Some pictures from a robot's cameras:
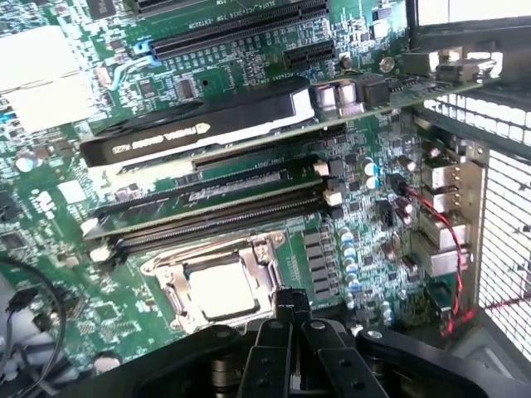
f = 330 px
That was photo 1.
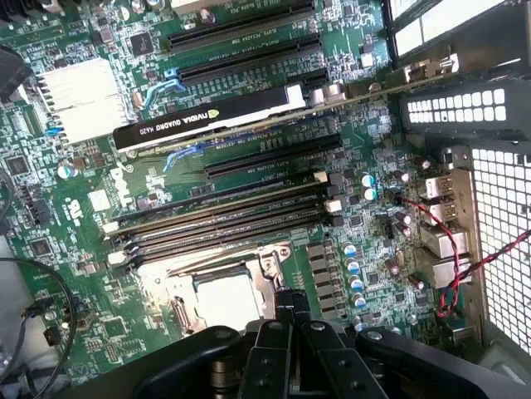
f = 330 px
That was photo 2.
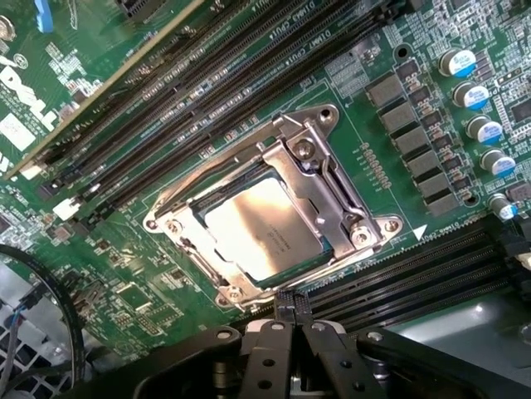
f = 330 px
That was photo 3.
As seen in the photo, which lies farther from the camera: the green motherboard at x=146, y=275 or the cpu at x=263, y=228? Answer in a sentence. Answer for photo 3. Checking the green motherboard at x=146, y=275 against the cpu at x=263, y=228, the farther from the camera turns out to be the green motherboard.
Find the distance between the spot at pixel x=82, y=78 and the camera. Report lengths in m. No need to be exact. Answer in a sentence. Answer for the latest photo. The estimated depth of the spot at pixel x=82, y=78 from the camera is 0.13 m.
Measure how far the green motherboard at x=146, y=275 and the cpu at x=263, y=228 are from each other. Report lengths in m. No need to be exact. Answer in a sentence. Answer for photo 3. The segment joining the green motherboard at x=146, y=275 and the cpu at x=263, y=228 has a length of 0.08 m.
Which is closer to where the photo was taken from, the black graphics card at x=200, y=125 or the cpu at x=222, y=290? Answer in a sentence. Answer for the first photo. Of the black graphics card at x=200, y=125 and the cpu at x=222, y=290, the shallower in depth is the black graphics card.
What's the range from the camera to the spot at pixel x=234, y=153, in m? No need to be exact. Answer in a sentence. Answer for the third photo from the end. The spot at pixel x=234, y=153 has a depth from the camera of 0.18 m.
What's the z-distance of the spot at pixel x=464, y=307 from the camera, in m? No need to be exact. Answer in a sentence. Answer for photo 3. From the lens, the spot at pixel x=464, y=307 is about 0.16 m away.
